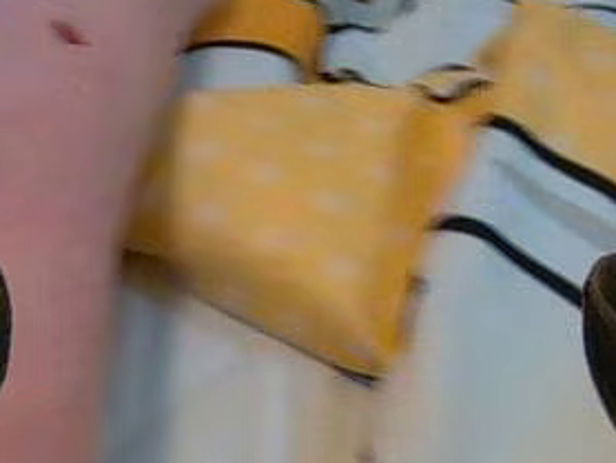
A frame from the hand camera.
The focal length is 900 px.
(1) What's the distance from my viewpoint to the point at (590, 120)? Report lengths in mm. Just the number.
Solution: 295
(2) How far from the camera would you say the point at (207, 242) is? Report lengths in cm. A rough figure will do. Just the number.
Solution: 31
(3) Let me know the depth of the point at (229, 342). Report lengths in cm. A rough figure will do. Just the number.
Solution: 30
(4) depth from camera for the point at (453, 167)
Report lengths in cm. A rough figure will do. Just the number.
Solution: 29
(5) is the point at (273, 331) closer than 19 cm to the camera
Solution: No
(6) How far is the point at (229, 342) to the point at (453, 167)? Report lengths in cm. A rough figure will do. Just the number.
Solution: 9
